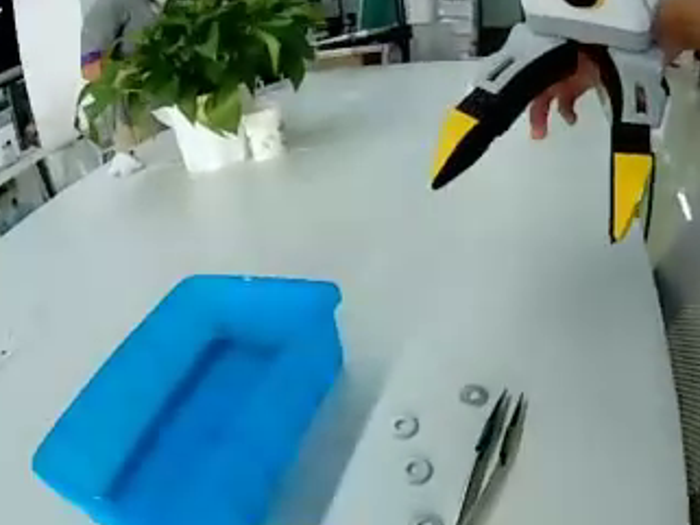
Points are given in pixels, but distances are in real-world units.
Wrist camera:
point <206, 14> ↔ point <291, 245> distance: 40.3 centimeters
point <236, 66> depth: 62.3 centimeters
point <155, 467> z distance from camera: 23.1 centimeters
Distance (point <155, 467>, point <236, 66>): 56.3 centimeters
